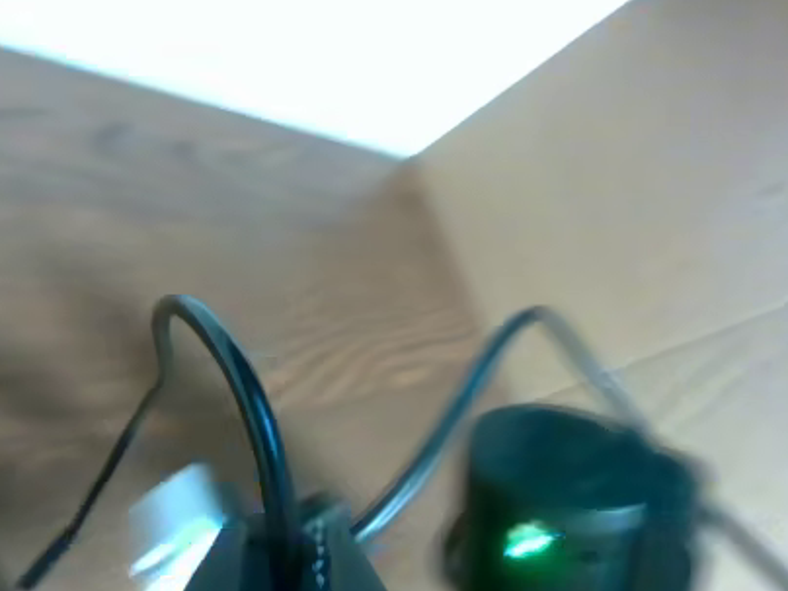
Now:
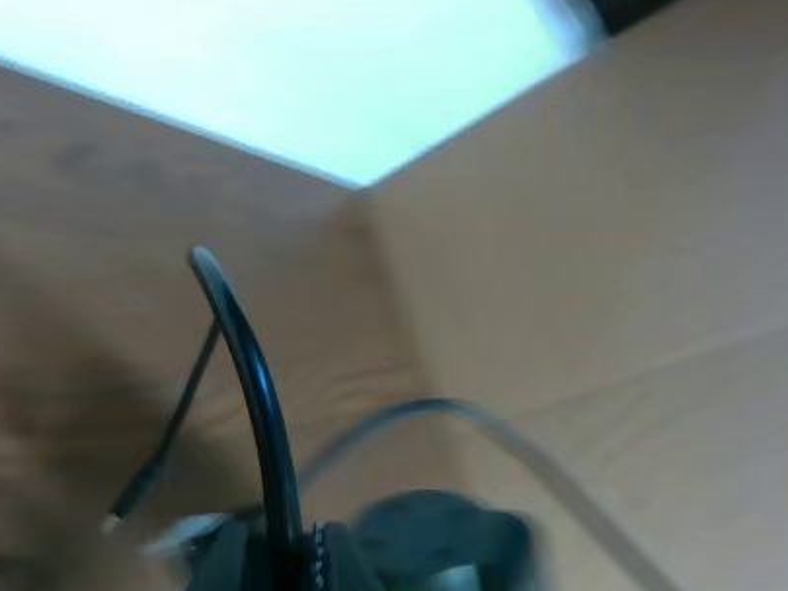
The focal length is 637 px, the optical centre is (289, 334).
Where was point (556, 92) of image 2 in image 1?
[613, 29]
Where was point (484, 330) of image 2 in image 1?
[549, 292]
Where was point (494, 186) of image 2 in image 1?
[550, 138]
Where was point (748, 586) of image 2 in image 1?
out of view
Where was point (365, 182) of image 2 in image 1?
[412, 148]
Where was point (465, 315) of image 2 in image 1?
[527, 278]
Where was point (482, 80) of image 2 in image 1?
[530, 25]
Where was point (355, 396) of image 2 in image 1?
[414, 369]
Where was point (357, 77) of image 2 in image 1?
[394, 33]
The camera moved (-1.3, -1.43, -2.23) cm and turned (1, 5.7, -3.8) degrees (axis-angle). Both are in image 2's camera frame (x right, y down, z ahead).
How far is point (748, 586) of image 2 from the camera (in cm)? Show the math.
Same point in image 1: out of view, so can't triangulate
Estimated depth ≈ 71.7 cm
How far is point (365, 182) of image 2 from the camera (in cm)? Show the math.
Same point in image 1: (412, 148)
Lens distortion: small
Without the rotation = (412, 148) rotated by (-1, -5.7, 3.8) degrees = (358, 169)
Shift in y = 169 − 182 = -13 px
Pixels from centre = 169 − 334 = -165 px
Depth = (focal length × move down − pixels from centre × move ahead) / shift = (637 × (-1.43) − (-165) × (-2.23)) / (-13) = (-910.91 − 367.95) / (-13) = -1278.86 / (-13) = 98.4 cm
